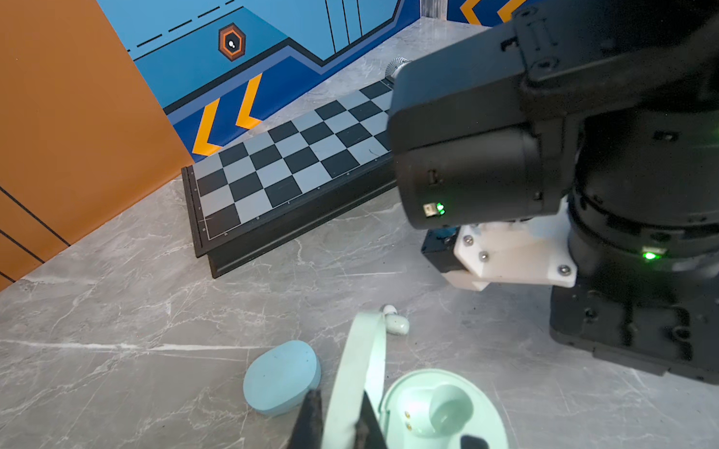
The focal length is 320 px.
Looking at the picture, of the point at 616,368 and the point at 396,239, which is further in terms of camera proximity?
the point at 396,239

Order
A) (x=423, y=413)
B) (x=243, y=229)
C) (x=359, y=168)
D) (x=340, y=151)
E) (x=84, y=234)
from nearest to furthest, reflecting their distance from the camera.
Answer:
(x=423, y=413) → (x=243, y=229) → (x=359, y=168) → (x=340, y=151) → (x=84, y=234)

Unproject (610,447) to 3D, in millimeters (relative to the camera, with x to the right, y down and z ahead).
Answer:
(156, 131, 217)

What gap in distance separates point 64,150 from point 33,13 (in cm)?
14.1

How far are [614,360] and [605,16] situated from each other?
0.15m

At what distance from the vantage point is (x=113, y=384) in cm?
28.0

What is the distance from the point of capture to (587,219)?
15.6cm

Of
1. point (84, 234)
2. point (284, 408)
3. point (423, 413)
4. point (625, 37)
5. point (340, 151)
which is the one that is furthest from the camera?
point (84, 234)

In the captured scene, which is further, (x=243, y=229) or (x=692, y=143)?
(x=243, y=229)

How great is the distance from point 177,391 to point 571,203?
0.32 meters

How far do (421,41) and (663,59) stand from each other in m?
0.60

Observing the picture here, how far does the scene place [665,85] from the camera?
10.1 cm

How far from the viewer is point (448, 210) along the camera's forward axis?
0.456 ft

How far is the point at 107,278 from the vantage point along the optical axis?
35.9 cm

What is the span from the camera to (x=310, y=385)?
0.780ft

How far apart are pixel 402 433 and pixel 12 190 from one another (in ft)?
1.68

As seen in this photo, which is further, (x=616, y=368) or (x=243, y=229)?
(x=243, y=229)

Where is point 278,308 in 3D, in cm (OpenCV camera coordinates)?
(-7.9, 7.5, 30.8)

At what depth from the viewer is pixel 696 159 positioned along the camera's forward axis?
0.11m

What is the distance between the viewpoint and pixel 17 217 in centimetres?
37.4

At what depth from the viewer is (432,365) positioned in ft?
0.85

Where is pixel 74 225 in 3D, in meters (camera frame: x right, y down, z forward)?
(-0.398, 0.002, 0.423)

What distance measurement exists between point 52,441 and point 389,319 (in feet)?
0.98
